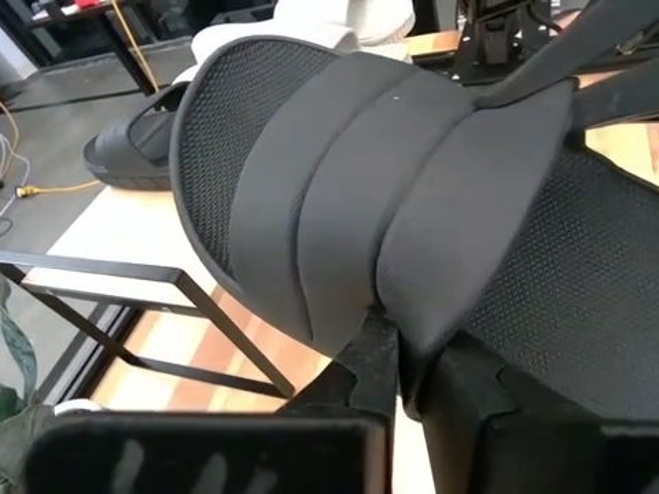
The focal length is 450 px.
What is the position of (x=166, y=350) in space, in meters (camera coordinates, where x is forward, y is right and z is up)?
(0.486, -0.174, -0.112)

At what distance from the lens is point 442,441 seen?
2.87 inches

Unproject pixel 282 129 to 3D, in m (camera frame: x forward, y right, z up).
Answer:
(0.121, -0.013, 0.032)

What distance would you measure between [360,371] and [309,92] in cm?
8.2

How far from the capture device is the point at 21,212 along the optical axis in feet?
8.418

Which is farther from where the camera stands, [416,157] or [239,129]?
[239,129]

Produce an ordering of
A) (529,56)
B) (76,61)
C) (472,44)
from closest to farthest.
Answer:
1. (529,56)
2. (472,44)
3. (76,61)

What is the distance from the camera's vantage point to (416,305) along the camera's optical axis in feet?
0.307

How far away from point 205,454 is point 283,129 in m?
0.098

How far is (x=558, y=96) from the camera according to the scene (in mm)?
103

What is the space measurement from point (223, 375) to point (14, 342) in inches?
7.27

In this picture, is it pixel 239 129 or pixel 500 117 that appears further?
pixel 239 129

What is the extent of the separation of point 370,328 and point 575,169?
0.229 ft

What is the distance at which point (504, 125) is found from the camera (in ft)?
0.341

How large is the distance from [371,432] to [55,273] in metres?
0.380

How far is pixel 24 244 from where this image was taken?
2.312m

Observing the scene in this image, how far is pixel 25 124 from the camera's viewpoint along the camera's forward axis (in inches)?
138.70

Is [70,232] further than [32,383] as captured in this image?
Yes

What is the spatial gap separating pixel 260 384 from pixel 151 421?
0.400m

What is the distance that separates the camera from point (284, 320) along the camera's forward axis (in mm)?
127

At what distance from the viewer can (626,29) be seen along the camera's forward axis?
10.0 cm

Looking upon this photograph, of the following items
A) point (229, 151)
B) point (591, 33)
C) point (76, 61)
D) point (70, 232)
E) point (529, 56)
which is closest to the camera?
point (591, 33)

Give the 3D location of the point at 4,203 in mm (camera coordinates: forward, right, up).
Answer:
(2695, -1898, 253)
